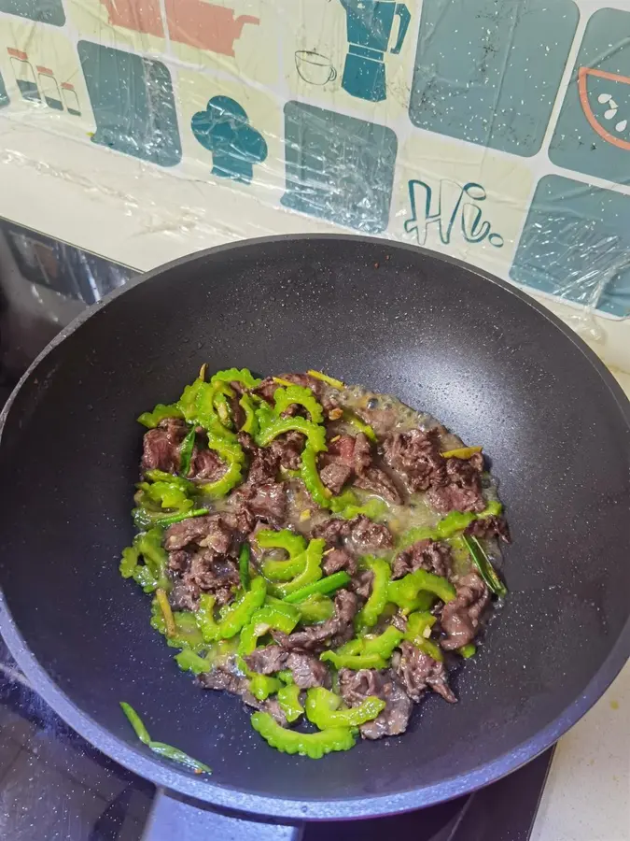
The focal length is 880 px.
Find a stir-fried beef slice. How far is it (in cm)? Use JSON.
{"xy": [203, 559], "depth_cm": 46.8}
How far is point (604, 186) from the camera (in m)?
0.499
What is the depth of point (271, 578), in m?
0.469
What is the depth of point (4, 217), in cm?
63.3
